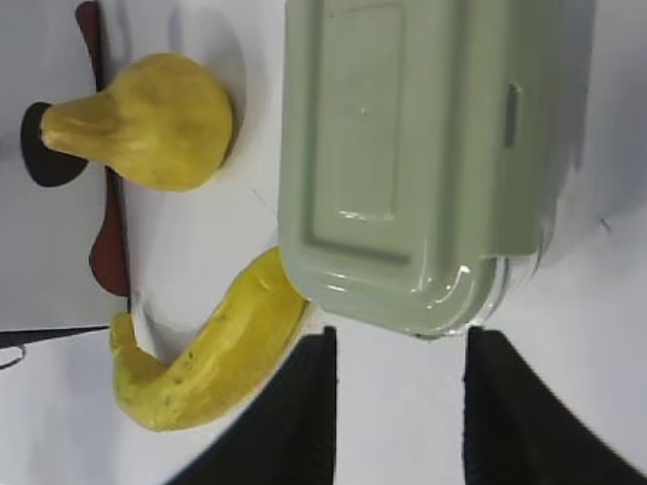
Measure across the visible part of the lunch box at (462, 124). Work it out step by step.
Real size ≈ 10.2 cm
Edges: (283, 122), (562, 126)
Size in pixels = √((562 - 283)² + (126 - 122)²) = 279 px
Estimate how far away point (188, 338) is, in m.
0.431
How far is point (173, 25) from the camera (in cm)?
42.8
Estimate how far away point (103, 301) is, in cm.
46.0
